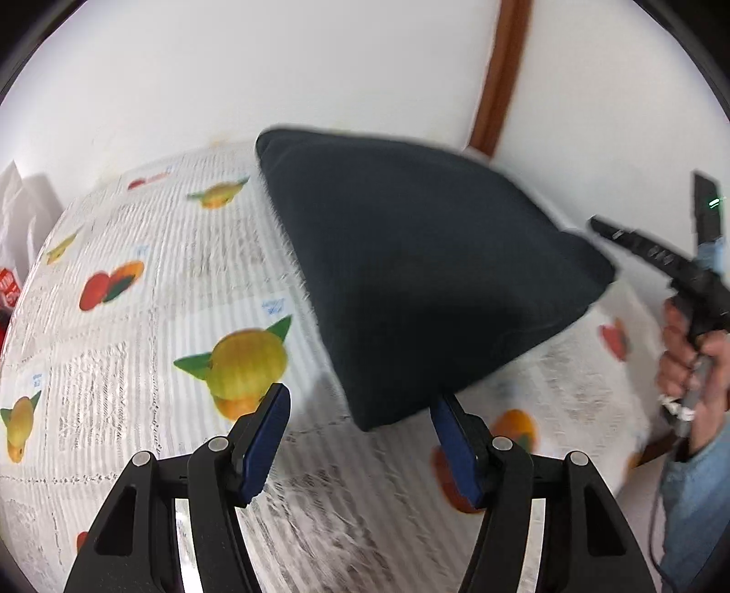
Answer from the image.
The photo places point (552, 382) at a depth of 183 mm.
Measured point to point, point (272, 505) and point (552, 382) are 216 mm apart.
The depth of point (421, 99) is 487 mm.
